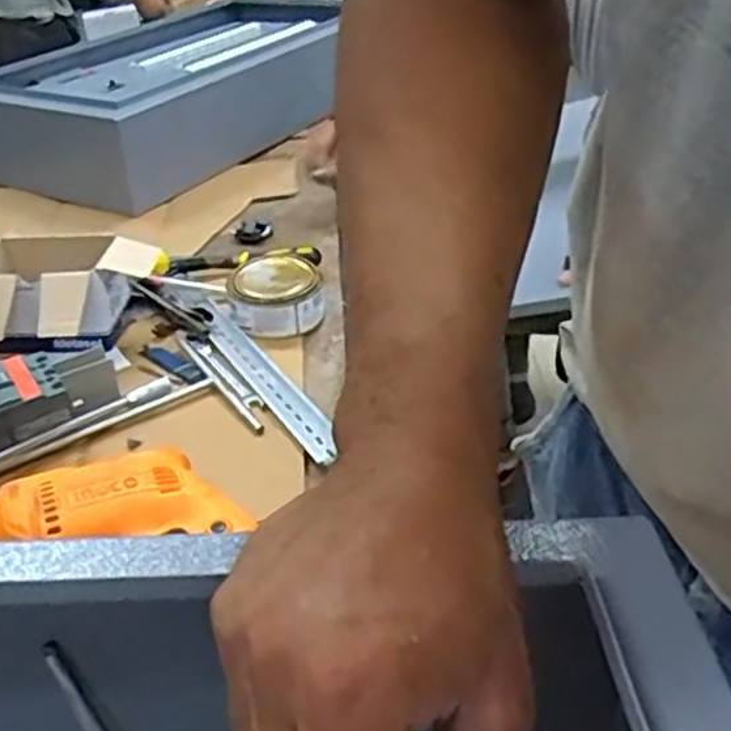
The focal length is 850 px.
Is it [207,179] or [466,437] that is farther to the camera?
[207,179]

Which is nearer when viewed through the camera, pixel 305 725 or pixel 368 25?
pixel 305 725

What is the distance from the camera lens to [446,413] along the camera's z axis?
0.926ft

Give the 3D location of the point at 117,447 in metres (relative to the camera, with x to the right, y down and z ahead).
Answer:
(-0.228, 0.076, 0.768)

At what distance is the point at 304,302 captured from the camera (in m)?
0.893

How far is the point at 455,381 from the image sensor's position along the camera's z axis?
0.286 metres

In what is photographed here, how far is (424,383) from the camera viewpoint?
0.933 feet

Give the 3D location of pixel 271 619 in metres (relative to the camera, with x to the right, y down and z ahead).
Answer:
(-0.027, 0.070, 0.243)

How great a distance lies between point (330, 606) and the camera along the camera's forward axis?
0.239 meters

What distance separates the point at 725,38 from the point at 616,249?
0.340 ft

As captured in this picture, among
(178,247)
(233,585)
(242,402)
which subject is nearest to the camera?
(233,585)

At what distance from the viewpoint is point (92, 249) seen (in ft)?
2.899

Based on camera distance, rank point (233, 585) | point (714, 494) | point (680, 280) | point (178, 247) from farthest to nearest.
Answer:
1. point (178, 247)
2. point (714, 494)
3. point (680, 280)
4. point (233, 585)

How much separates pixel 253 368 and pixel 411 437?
1.897 feet

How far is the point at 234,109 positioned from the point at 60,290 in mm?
619

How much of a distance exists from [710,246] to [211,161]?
1.155 meters

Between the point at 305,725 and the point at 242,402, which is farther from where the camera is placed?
the point at 242,402

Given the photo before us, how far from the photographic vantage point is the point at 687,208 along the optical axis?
279 mm

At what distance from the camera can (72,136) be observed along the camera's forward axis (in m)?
1.393

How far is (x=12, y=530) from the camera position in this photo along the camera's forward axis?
598 millimetres

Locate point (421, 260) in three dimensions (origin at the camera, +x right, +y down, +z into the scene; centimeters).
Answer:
(1.9, -3.7, 30.1)

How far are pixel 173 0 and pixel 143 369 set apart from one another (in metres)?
1.422

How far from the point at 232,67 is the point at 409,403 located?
46.40 inches
